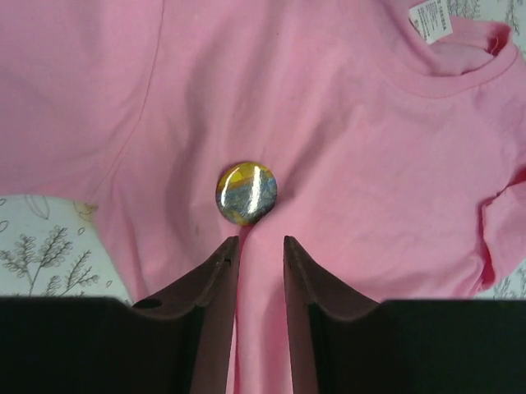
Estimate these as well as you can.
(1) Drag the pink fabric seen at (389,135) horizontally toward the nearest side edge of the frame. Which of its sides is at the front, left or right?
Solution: right
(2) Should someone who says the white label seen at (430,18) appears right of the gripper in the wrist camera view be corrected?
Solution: no
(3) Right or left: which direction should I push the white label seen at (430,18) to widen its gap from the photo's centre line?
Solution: right
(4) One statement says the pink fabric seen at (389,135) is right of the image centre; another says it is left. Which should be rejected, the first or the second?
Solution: the second
